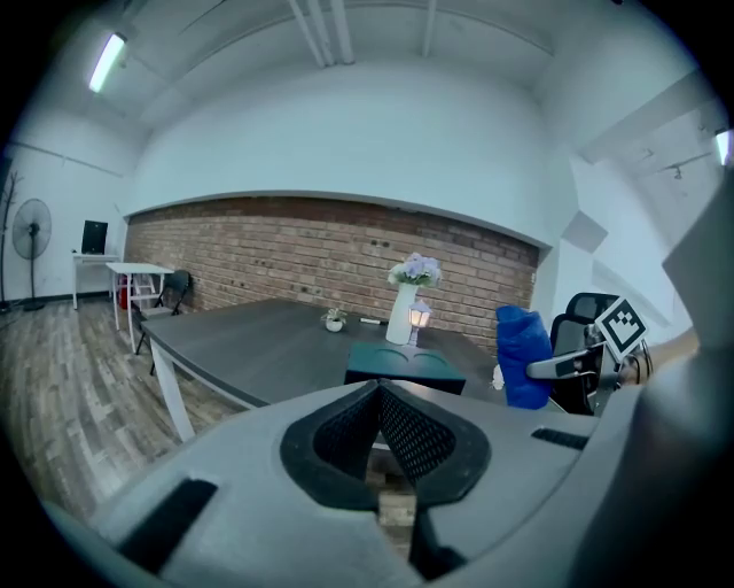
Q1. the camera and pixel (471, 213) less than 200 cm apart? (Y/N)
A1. Y.

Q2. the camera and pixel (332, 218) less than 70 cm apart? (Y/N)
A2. N.

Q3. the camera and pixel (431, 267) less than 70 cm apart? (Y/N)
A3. Y.

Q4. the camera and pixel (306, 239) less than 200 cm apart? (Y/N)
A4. Y.

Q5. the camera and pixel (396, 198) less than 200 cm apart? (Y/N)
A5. Y.

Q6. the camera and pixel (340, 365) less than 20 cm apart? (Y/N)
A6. N.

